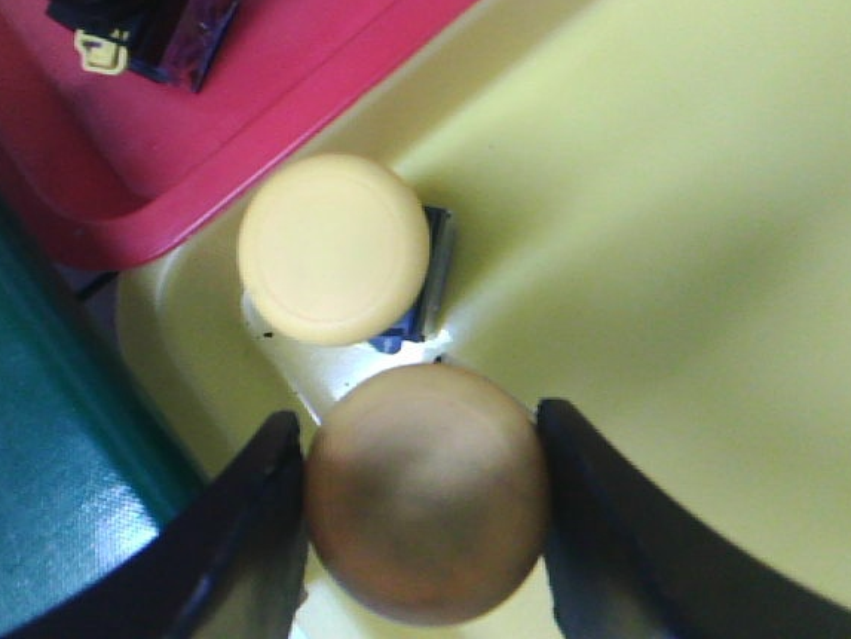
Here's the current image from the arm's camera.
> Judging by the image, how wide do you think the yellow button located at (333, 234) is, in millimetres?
38 millimetres, roughly.
